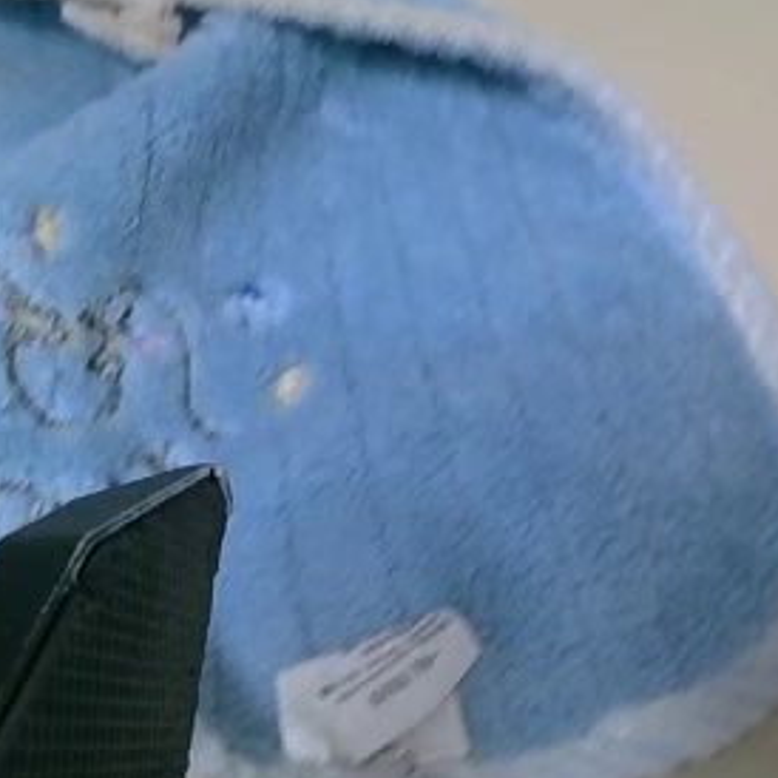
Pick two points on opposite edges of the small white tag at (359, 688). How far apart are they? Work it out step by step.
Actual span ≈ 2.2 cm
Edge pixels: (278, 692), (454, 684)
Span in pixels = √((454 − 278)² + (692 − 684)²) = 176 px
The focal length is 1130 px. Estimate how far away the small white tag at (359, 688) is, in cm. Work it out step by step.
Distance = focal length × actual span / span in pixels = 1130 × 2.2 / 176 = 14.1 cm
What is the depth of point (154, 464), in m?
0.159
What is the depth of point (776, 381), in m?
0.180
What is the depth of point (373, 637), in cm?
14.7
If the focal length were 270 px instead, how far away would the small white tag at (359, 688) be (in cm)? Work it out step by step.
Distance = focal length × actual span / span in pixels = 270 × 2.2 / 176 = 3.4 cm
